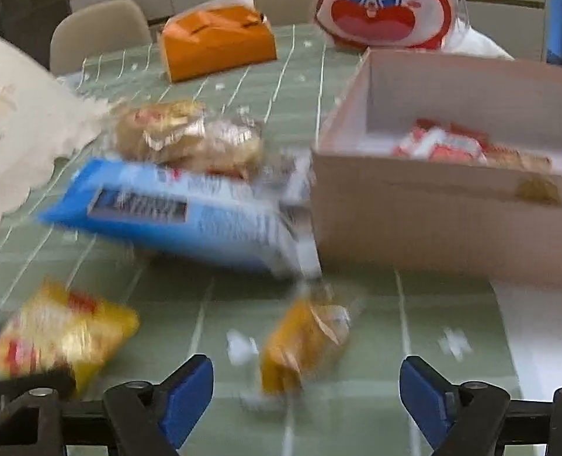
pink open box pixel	x=499, y=211
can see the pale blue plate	no
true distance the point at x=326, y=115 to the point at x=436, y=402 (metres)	0.338
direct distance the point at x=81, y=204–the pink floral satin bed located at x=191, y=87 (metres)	can't see any pink floral satin bed
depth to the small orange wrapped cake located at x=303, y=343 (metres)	0.169
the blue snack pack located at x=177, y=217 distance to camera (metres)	0.212
